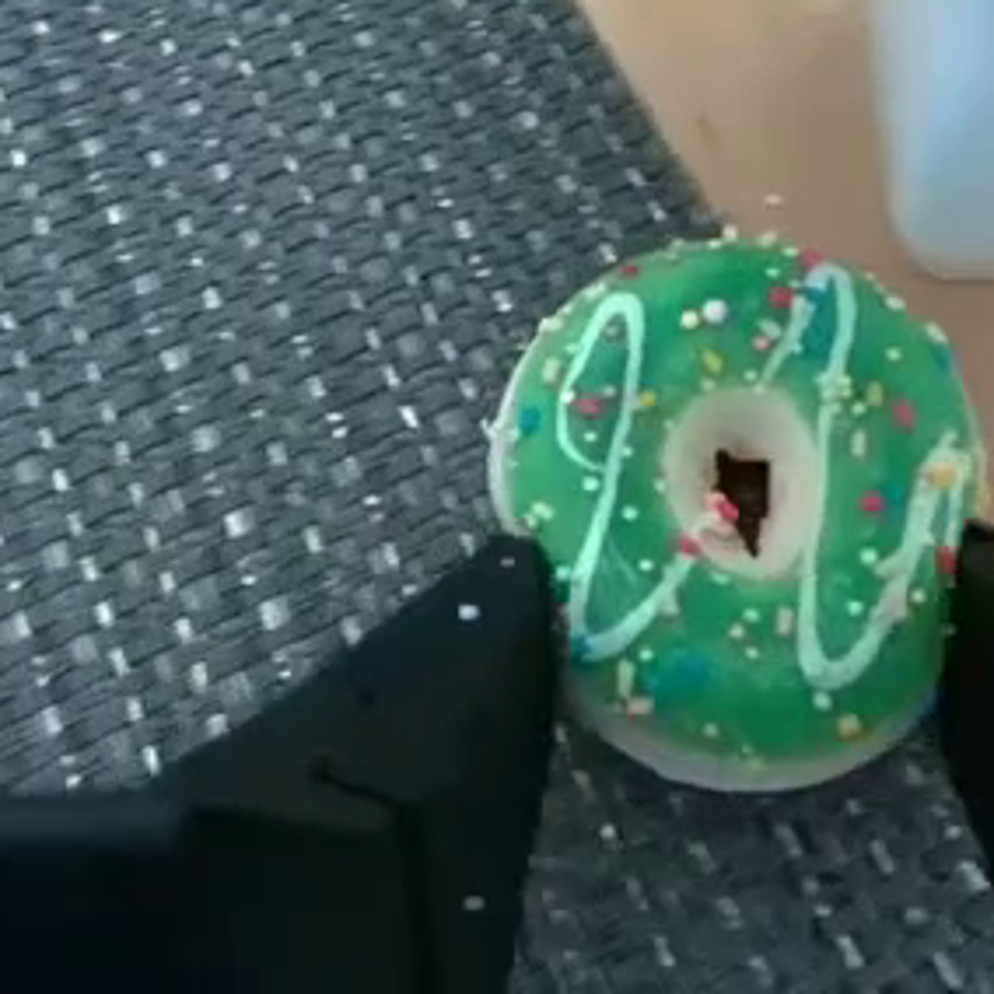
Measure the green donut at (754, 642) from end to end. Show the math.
Actual span ~ 4.6 cm
Edges: (658, 256), (850, 767)
Span in pixels = sqrt((850 - 658)**2 + (767 - 256)**2) = 546 px
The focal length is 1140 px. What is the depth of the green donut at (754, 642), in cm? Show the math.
Depth = focal length * actual span / span in pixels = 1140 * 4.6 / 546 = 9.6 cm
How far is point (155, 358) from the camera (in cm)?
12.4
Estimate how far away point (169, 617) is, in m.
0.112
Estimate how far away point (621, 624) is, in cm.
9.2
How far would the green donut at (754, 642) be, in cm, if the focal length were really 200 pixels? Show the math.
Depth = focal length * actual span / span in pixels = 200 * 4.6 / 546 = 1.7 cm
